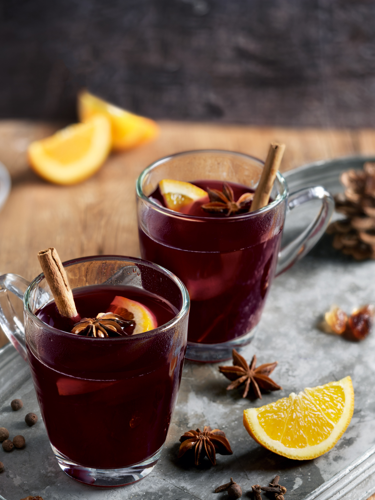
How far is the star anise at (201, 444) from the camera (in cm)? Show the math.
Edges: (179, 451), (232, 451)
Real size ≈ 2.9 cm
Size in the image = 232 - 179 = 53 px
Focal length ≈ 1700 px
Depth = focal length · real size / size in the image = 1700 · 2.9 / 53 = 93.0 cm
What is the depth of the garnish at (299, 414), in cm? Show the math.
Edges: (245, 428), (353, 392)
Real size ≈ 6.2 cm
Size in the image = √((353 - 245)² + (428 - 392)²) = 114 px
Depth = focal length · real size / size in the image = 1700 · 6.2 / 114 = 92.5 cm
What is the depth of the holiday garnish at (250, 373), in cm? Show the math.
Edges: (219, 366), (276, 365)
Real size ≈ 3.3 cm
Size in the image = √((276 - 219)² + (366 - 365)²) = 57 px
Depth = focal length · real size / size in the image = 1700 · 3.3 / 57 = 98.4 cm
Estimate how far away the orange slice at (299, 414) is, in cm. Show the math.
Edges: (246, 429), (354, 393)
Real size ≈ 6.2 cm
Size in the image = √((354 - 246)² + (429 - 393)²) = 114 px
Depth = focal length · real size / size in the image = 1700 · 6.2 / 114 = 92.5 cm
